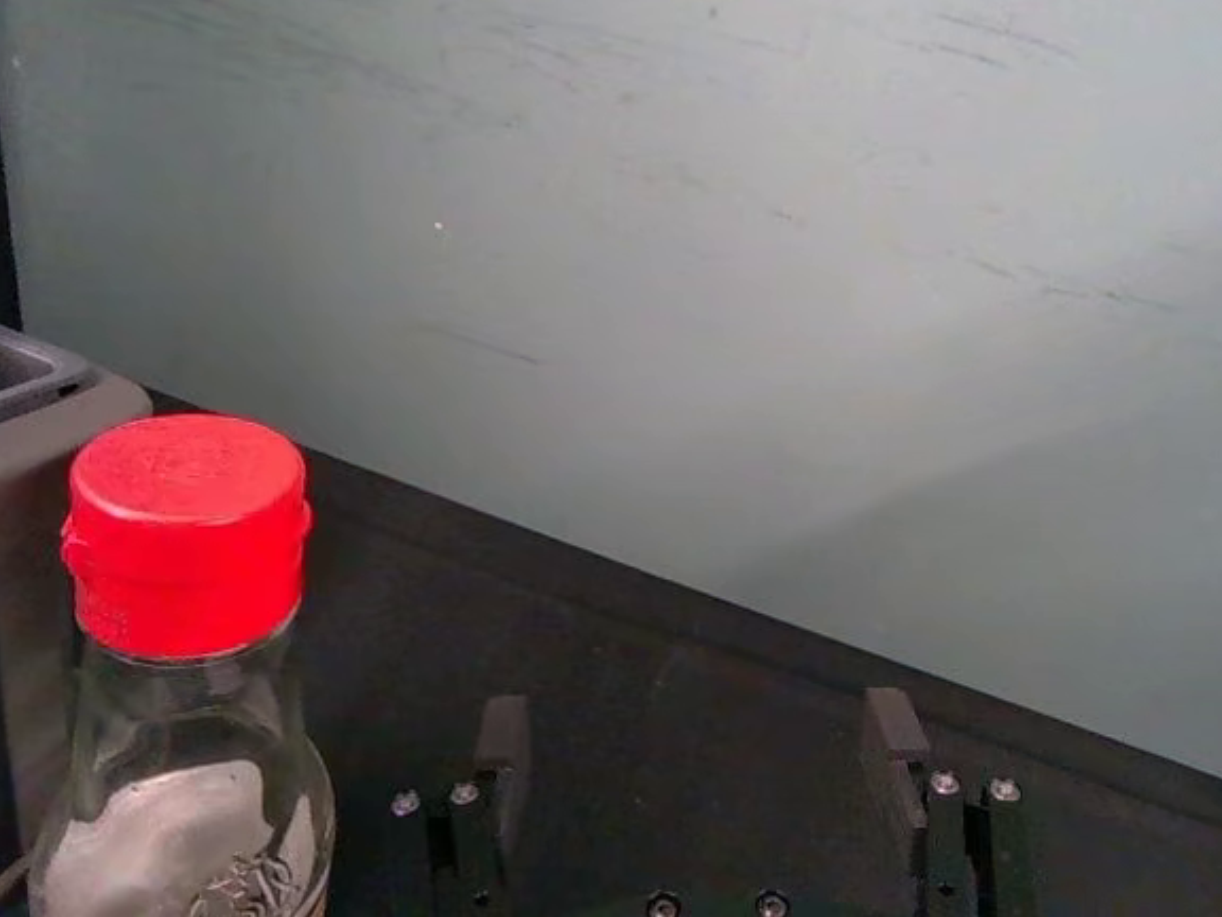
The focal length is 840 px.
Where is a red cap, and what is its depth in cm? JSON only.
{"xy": [189, 514], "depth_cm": 10.4}
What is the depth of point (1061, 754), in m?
0.36
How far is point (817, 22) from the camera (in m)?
0.57
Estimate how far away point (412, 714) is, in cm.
30.3
